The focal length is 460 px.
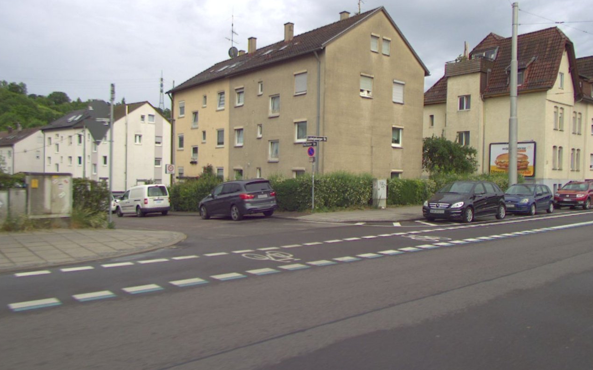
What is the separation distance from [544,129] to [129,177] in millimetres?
44419

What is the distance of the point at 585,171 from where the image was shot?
140ft

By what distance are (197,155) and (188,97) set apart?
4819 millimetres

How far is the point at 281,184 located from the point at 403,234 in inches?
355

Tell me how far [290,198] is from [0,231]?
39.5 feet

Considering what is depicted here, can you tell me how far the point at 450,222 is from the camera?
663 inches

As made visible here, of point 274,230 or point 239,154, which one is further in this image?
point 239,154

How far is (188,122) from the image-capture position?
37475 mm

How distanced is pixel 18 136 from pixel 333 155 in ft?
230

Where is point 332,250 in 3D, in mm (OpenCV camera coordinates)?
(777, 1383, 10242)

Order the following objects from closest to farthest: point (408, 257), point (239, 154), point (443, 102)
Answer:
point (408, 257), point (239, 154), point (443, 102)

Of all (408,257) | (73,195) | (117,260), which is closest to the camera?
(117,260)

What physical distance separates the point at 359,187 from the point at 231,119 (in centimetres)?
1391

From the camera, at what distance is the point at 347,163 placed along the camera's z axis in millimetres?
26283

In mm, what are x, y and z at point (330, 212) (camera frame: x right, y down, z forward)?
(1391, 1111, 19319)

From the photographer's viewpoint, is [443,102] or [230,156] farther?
[443,102]

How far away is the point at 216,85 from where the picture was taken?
34000 millimetres

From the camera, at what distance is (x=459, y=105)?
42.0 m

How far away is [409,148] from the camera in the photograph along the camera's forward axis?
2984cm

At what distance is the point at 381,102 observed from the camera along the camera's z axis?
27949 millimetres

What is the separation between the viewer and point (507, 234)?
44.3 ft

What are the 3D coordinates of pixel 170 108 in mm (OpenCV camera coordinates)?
(-11049, -6437, 39918)

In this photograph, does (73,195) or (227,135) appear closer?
(73,195)
